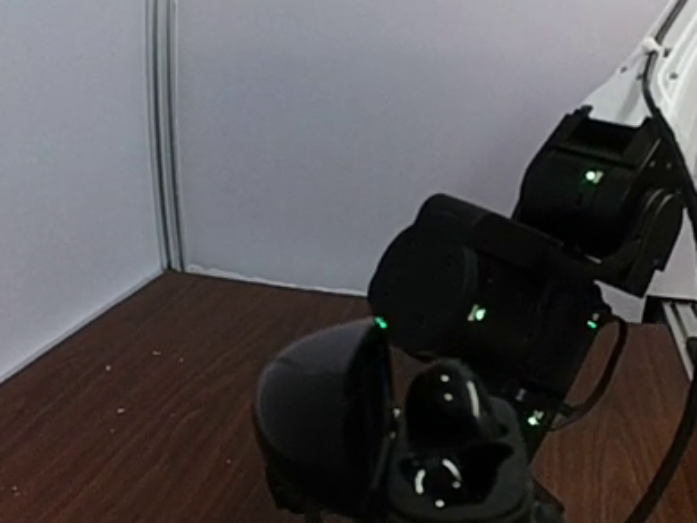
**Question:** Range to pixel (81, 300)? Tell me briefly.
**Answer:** In this image, the depth of pixel (81, 300) is roughly 750 mm.

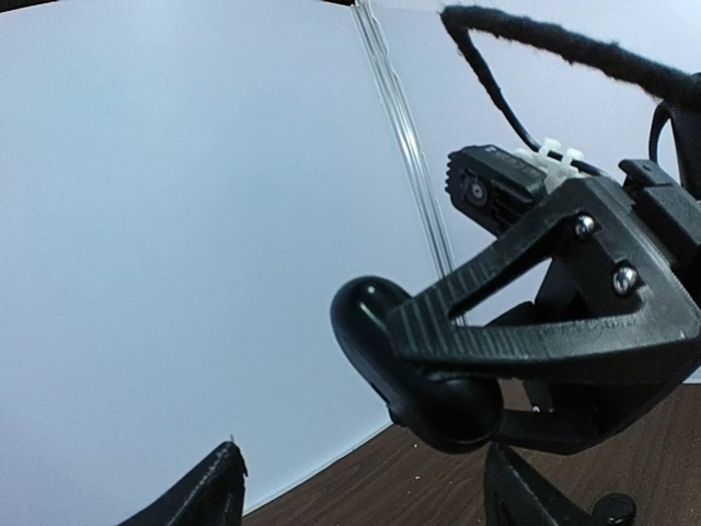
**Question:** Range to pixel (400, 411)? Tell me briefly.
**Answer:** In this image, the depth of pixel (400, 411) is roughly 97 mm.

